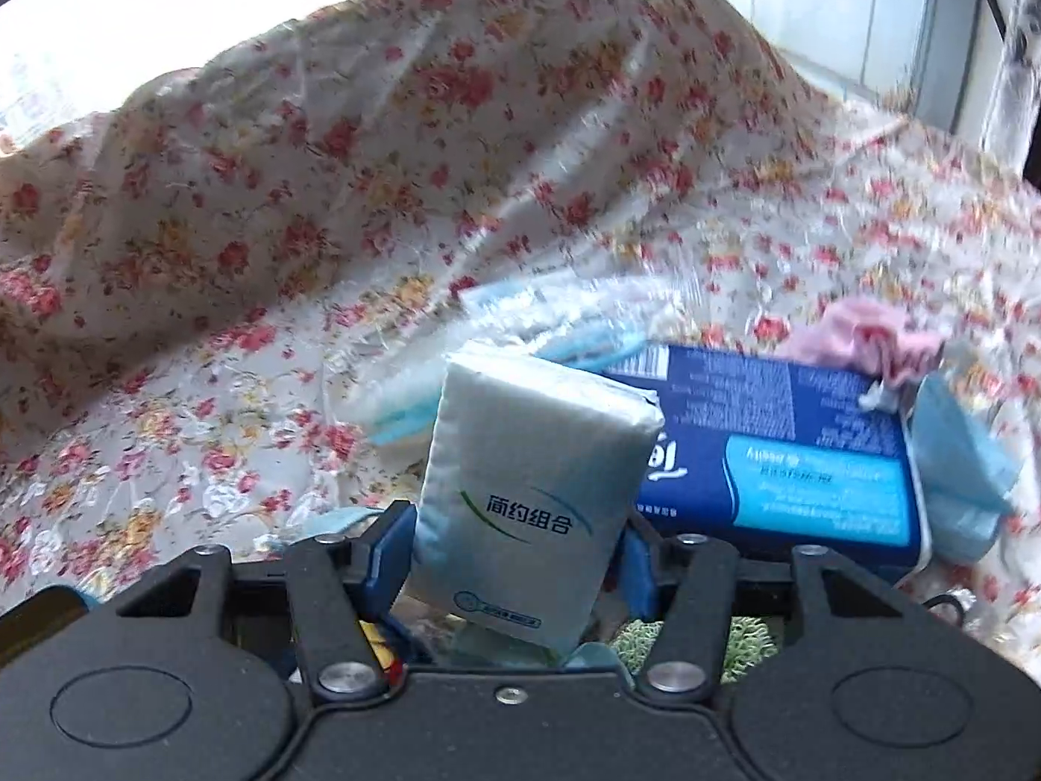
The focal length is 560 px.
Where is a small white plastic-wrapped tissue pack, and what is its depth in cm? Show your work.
Location: (532, 487)
Edge pixels: (429, 463), (621, 531)
Size in the image = √((621 − 429)² + (531 − 463)²) = 204 px
Real size ≈ 4.4 cm
Distance = focal length × real size / size in the image = 560 × 4.4 / 204 = 12.1 cm
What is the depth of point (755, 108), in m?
0.43
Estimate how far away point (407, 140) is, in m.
0.36
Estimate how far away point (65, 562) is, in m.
0.23
